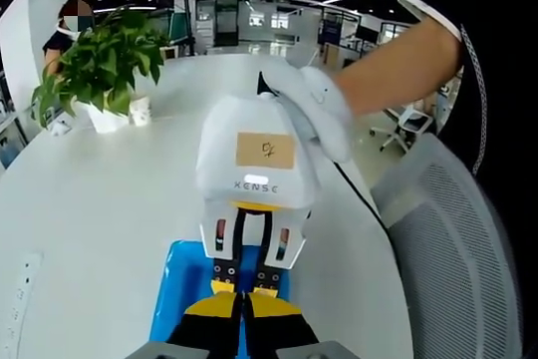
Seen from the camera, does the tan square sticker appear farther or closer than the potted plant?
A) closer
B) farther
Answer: A
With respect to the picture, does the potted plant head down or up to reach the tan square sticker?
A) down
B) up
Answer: A
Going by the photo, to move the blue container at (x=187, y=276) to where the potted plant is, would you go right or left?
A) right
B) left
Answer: B
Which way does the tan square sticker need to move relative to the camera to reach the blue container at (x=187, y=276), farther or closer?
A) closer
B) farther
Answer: B
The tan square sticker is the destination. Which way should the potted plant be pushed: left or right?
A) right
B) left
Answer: A
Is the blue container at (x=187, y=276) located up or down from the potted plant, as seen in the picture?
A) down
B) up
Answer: A
